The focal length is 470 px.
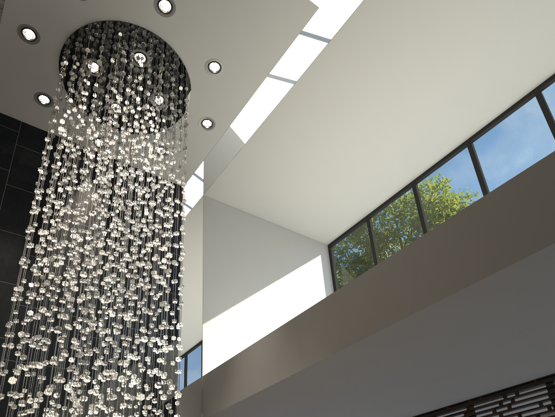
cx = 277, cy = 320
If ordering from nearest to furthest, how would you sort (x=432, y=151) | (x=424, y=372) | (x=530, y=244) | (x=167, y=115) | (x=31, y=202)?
(x=530, y=244) → (x=424, y=372) → (x=31, y=202) → (x=167, y=115) → (x=432, y=151)

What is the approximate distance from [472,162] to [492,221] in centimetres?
349

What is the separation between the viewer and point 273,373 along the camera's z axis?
164 inches

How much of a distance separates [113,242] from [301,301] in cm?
354

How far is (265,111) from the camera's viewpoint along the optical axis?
529 cm

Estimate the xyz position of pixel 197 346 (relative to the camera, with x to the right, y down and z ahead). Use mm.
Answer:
(-934, 291, 5420)

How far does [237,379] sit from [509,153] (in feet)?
13.2

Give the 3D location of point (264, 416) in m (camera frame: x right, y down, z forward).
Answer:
(-0.14, 1.04, 5.11)

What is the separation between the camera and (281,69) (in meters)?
4.85

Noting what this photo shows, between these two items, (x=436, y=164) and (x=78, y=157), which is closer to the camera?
(x=78, y=157)

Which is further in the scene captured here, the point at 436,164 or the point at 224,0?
the point at 436,164

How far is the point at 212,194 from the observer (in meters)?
6.45

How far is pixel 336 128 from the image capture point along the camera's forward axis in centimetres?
558

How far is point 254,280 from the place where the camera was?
6394mm

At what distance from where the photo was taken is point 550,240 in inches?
95.0

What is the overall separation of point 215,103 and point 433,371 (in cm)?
366

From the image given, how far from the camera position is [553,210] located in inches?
95.9

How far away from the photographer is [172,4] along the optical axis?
422 centimetres

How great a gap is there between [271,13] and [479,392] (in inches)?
165

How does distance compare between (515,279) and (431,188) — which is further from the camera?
(431,188)

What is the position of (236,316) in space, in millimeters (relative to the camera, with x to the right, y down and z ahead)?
(-521, -60, 5954)

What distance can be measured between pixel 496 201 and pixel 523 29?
3124 millimetres

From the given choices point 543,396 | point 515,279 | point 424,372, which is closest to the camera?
point 515,279
